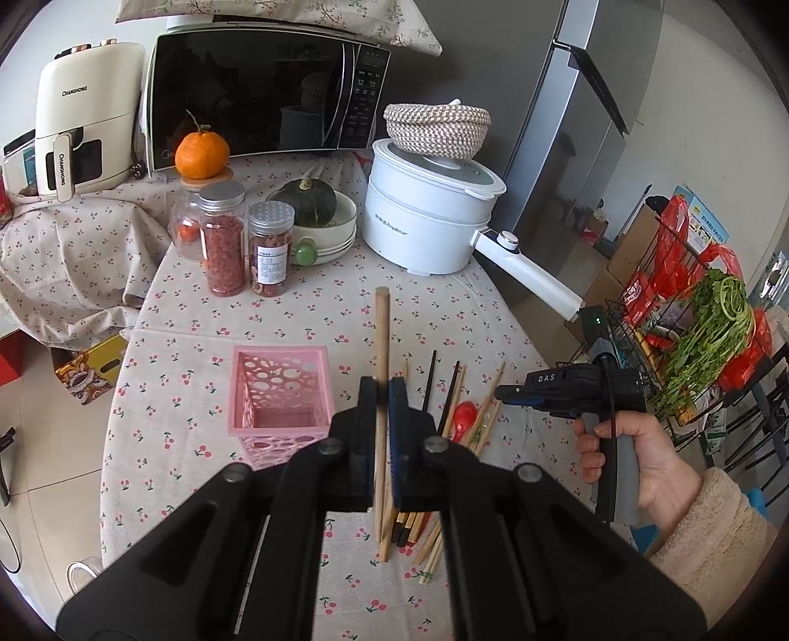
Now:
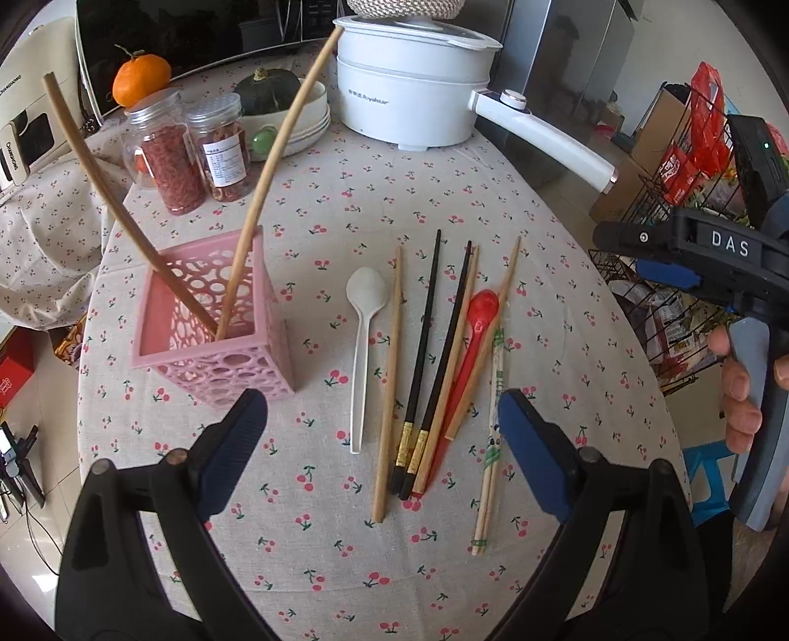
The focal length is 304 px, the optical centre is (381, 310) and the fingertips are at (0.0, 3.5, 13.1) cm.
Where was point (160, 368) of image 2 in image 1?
[244, 438]
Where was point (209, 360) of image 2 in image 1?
[285, 437]
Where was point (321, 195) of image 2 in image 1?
[344, 308]
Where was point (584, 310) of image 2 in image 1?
[543, 417]
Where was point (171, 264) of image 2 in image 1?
[248, 358]
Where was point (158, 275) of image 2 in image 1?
[238, 366]
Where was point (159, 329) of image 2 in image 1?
[239, 408]
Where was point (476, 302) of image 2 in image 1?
[459, 410]
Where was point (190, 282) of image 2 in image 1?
[257, 373]
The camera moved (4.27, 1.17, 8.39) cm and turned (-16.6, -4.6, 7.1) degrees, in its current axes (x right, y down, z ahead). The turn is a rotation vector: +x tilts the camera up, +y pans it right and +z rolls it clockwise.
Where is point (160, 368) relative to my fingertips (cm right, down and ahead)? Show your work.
Same point in image 1: (244, 438)
Lens distortion: too large to triangulate
Estimated depth ~ 12.5 cm
Right of the camera ~ -11.5 cm
Down from the camera ~ 3.0 cm
Offset = (right, down, depth) - fingertips = (-11.5, 3.0, 12.5) - (0.0, 3.5, 13.1) = (-11.5, -0.5, -0.6) cm
Between the fingers? no
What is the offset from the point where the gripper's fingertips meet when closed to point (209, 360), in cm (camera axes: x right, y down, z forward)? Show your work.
Same point in image 1: (285, 437)
Lens distortion: too large to triangulate
Estimated depth ~ 13.1 cm
Right of the camera ~ -8.5 cm
Down from the camera ~ 2.5 cm
Offset = (right, down, depth) - fingertips = (-8.5, 2.5, 13.1) - (0.0, 3.5, 13.1) = (-8.5, -1.0, 0.0) cm
Between the fingers? no
